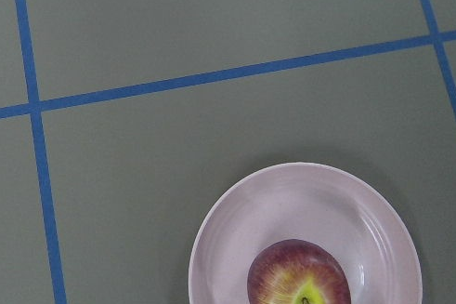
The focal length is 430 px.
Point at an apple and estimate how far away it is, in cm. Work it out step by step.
Location: (297, 284)
Edge pixels: (247, 288), (348, 288)
Apparent span = 348 − 247 = 101 px
True span ≈ 7.5 cm
Depth = focal length × true span ÷ apparent span = 430 × 7.5 ÷ 101 = 31.9 cm
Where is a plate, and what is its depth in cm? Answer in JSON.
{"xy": [316, 203], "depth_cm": 39.9}
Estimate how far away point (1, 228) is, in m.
0.387
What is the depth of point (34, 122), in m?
0.405
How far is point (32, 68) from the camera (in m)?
0.413
